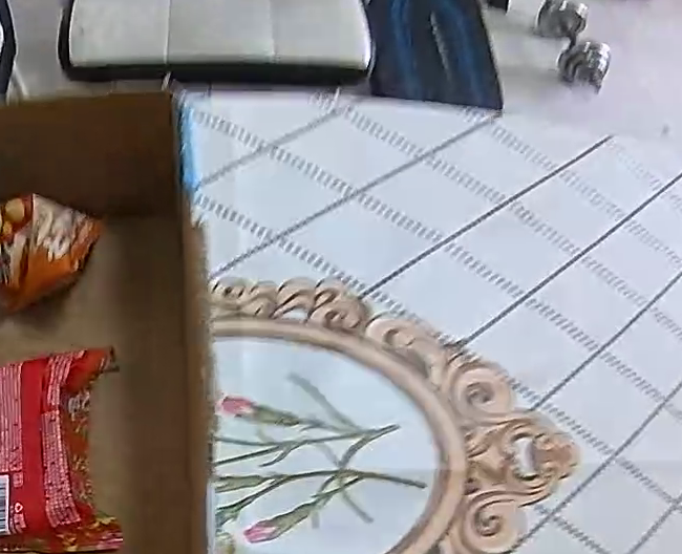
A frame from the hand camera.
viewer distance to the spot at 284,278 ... 372 mm
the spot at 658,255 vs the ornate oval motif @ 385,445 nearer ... The ornate oval motif @ 385,445
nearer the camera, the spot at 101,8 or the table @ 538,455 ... The table @ 538,455
